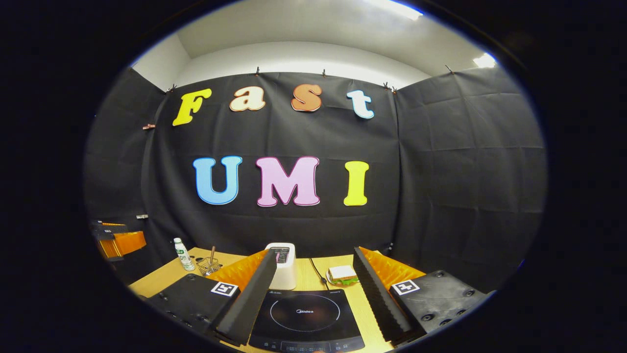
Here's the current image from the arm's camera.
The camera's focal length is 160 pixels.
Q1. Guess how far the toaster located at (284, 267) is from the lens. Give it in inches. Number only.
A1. 18.6

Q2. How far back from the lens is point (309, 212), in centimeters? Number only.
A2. 91.1

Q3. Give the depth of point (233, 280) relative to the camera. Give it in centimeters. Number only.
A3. 7.8

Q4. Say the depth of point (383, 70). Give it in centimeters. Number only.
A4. 111.0

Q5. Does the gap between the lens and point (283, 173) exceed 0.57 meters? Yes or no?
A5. Yes.

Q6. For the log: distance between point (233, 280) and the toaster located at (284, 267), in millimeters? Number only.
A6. 478

